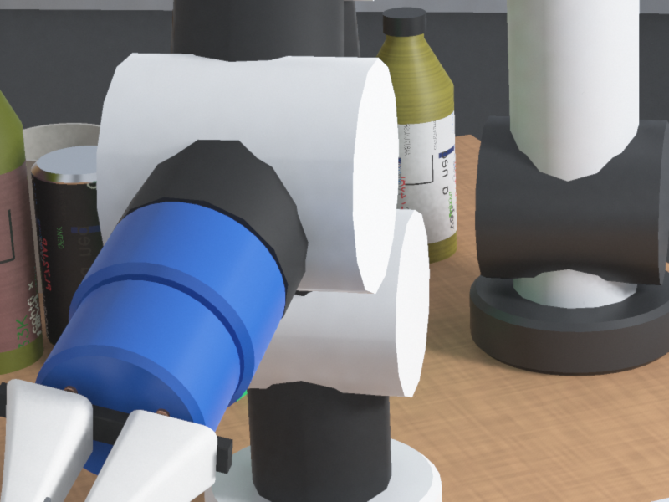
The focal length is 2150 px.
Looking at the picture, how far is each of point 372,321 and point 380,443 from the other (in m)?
0.09

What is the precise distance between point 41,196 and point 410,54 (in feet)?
0.92

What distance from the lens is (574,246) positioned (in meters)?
1.30

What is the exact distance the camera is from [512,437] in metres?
1.24

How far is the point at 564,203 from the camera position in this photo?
129.5 cm

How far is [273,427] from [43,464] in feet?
1.21

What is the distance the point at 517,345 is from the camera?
1.32 m

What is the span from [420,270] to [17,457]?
0.41 metres

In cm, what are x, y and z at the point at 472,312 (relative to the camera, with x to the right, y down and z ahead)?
(8.7, 3.9, 135.7)

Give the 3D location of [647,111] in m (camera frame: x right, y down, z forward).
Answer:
(0.593, -0.264, 4.078)

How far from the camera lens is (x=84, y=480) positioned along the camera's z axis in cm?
121.1

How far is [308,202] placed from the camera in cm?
82.2

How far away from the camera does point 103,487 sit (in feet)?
2.34

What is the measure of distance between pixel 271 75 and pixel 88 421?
0.566ft

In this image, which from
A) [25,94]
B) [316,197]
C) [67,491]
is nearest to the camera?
[67,491]

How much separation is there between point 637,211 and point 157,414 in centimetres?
60.4

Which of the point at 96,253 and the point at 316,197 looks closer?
the point at 316,197

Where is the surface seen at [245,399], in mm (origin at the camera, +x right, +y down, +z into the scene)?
(-54, 90, 1305)

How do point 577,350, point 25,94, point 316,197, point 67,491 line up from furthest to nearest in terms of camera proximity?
point 25,94
point 577,350
point 316,197
point 67,491

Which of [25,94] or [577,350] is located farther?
[25,94]

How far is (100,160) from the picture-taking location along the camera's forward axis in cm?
83.8

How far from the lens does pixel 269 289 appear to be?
2.605 feet
